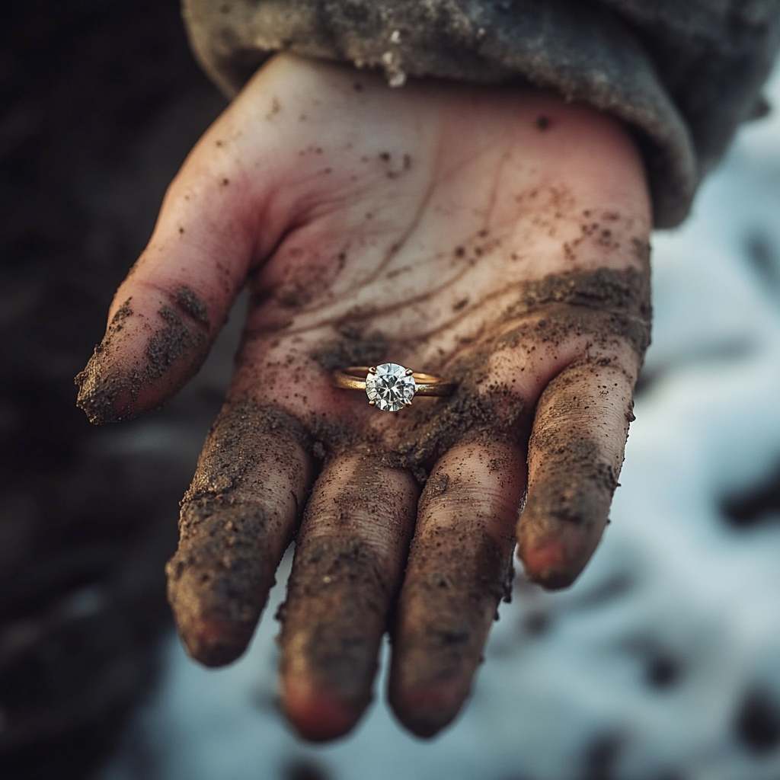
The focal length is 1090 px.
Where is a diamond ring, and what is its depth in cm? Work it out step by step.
Pixel: (389, 385)
Edge pixels: (333, 378), (453, 389)
Span in the image = √((453 - 333)² + (389 - 378)²) = 121 px
Actual span ≈ 2.4 cm
Depth = focal length × actual span / span in the image = 1090 × 2.4 / 121 = 21.6 cm
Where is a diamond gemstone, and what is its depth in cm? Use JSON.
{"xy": [390, 387], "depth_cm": 22.1}
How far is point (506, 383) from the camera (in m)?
0.216
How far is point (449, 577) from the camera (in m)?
0.188
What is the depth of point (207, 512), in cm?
19.7
